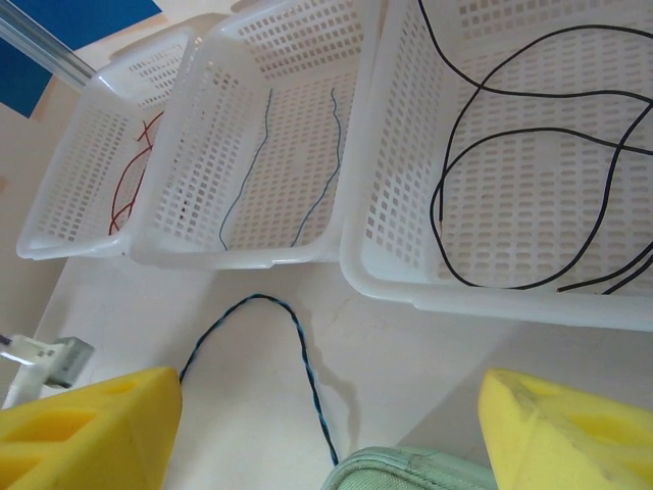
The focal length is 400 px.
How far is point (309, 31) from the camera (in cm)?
50.4
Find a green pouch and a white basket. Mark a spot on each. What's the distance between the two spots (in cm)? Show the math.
Green pouch: pixel (374, 469), depth ≈ 24.6 cm
White basket: pixel (524, 194), depth ≈ 34.8 cm
Difference across the image ≈ 23.2 cm
Depth difference = 34.8 - 24.6 = 10.2 cm
Total distance = √(difference across the image² + depth difference²) = √(23.2² + 10.2²) = 25.3 cm
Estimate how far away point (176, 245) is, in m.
0.467
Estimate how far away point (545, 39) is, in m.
0.396
